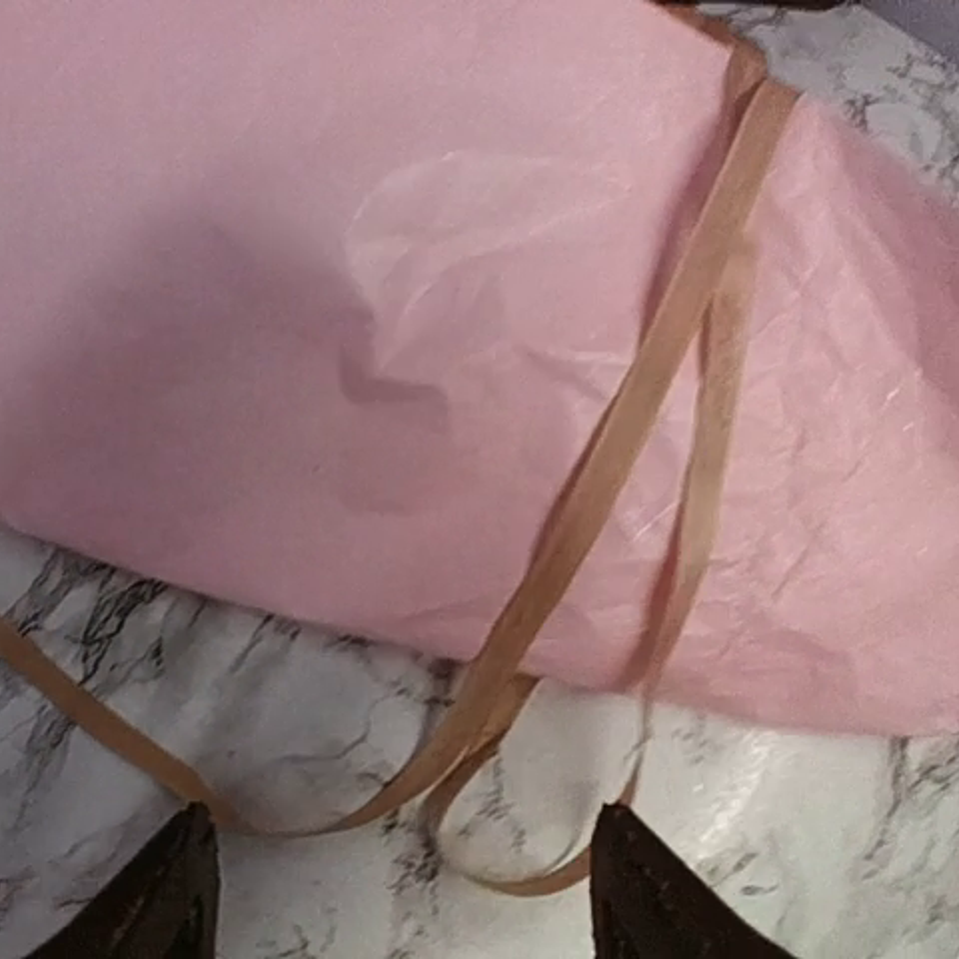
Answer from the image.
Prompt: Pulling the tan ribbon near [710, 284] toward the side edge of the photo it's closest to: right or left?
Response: right

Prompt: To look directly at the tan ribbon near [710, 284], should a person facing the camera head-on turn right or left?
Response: left

